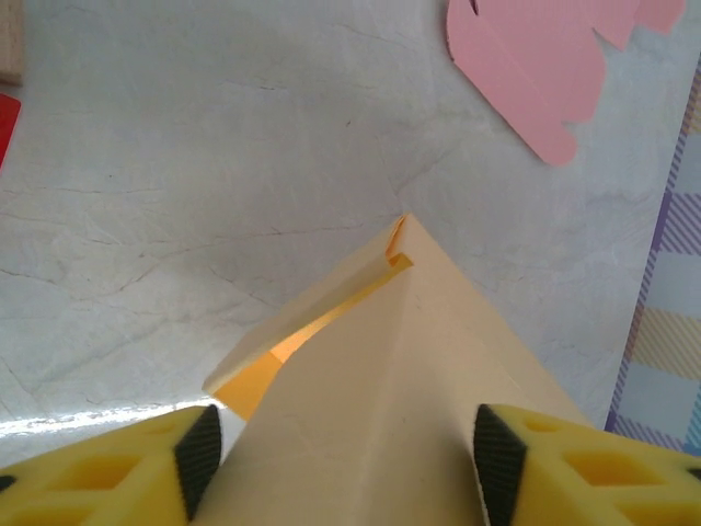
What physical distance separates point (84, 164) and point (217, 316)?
3.92 inches

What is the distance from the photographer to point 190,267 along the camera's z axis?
0.743 feet

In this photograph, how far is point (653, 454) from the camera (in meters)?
0.066

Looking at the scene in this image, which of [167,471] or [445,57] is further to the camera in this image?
[445,57]

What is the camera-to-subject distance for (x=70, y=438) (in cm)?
20.8

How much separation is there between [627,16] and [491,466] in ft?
1.694

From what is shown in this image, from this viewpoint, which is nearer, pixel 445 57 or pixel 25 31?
pixel 25 31

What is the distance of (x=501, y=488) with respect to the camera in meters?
0.080

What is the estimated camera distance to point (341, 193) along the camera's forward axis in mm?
274

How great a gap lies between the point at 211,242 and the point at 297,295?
0.211ft

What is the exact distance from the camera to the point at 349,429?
0.283 feet

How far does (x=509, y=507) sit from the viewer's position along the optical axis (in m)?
0.076

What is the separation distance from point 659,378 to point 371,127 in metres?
0.628

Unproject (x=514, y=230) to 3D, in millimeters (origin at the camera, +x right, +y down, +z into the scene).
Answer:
(155, -31, 392)

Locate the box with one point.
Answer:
(405,395)

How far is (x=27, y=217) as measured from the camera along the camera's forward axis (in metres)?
0.182

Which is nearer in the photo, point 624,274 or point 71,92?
point 71,92

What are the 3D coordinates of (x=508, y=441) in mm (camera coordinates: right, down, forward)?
(29, 31, 76)
